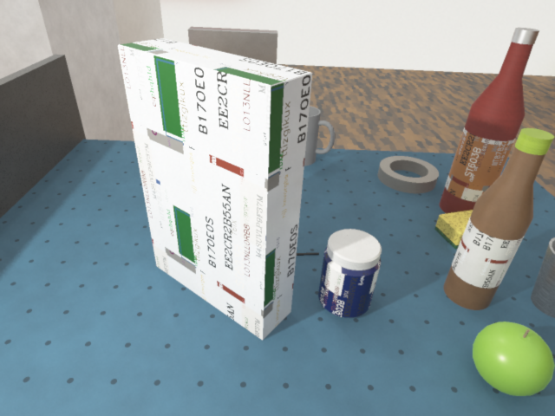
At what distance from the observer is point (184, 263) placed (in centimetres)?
48.3

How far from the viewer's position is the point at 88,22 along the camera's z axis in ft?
5.832

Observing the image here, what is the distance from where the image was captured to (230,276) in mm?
428

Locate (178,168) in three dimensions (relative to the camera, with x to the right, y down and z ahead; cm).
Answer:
(-10.4, -4.1, 40.3)

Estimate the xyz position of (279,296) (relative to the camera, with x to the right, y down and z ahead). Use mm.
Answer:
(2, 101, 436)

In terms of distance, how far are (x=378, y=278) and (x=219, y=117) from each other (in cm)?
33.3

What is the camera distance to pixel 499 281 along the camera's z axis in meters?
0.472

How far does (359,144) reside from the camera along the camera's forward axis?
2.856 m

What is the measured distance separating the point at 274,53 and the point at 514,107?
6.373 ft

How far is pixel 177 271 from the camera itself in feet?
1.658

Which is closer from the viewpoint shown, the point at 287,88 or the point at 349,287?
the point at 287,88

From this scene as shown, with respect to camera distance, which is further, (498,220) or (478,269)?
(478,269)

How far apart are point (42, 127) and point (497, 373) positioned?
807mm

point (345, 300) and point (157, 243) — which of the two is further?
point (157, 243)

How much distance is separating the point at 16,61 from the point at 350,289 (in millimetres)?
1681

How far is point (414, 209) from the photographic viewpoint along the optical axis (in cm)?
69.2

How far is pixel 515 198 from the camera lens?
1.358 feet
